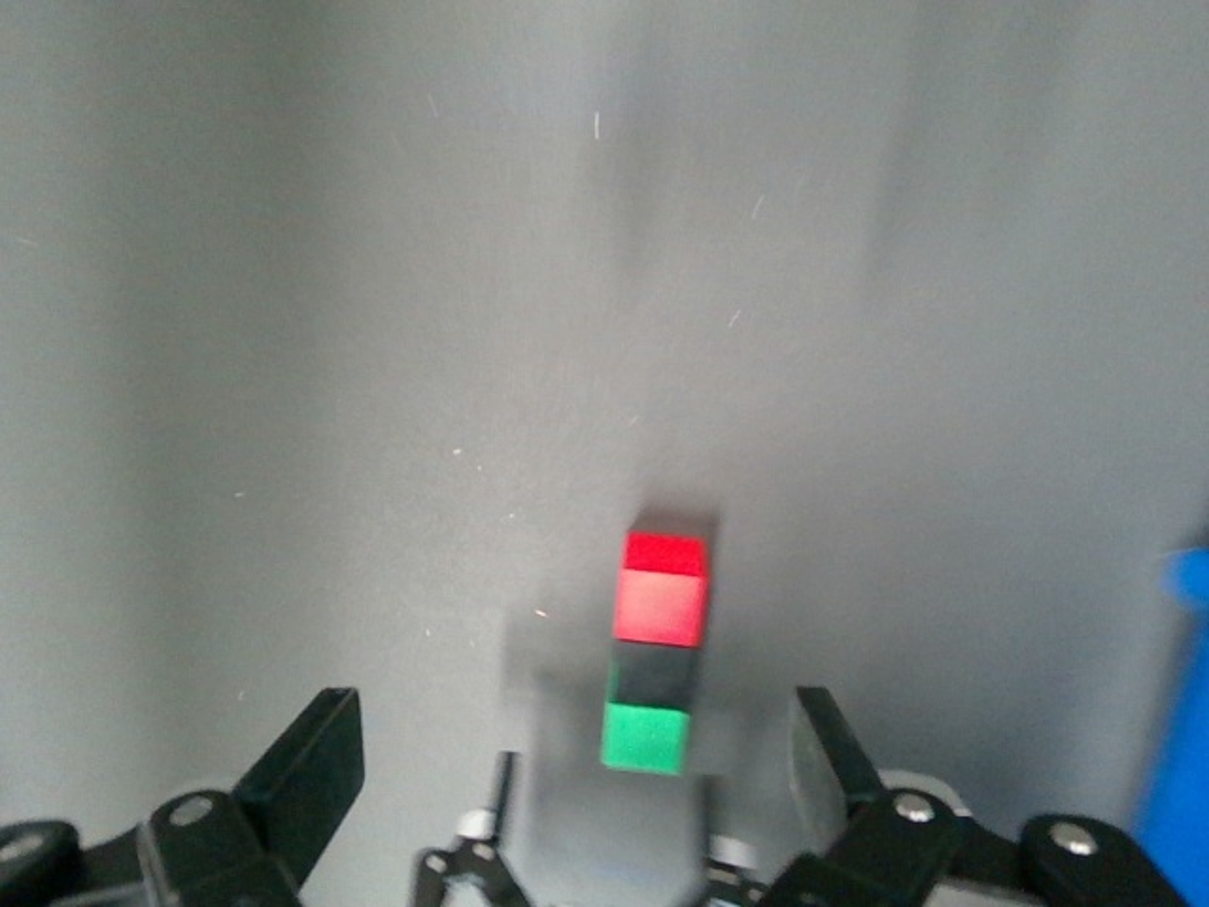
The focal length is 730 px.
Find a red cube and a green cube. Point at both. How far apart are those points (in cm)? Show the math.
Red cube: pixel (665, 567), depth: about 30.2 cm
Green cube: pixel (645, 737), depth: about 32.0 cm
Offset across the image: about 7.8 cm
Depth offset = 32.0 - 30.2 = 1.8 cm
Total distance = sqrt(offset across the image^2 + depth offset^2) = sqrt(7.8^2 + 1.8^2) = 8.0 cm
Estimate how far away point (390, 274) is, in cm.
30.3
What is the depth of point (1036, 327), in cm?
29.7
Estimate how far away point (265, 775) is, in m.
0.12
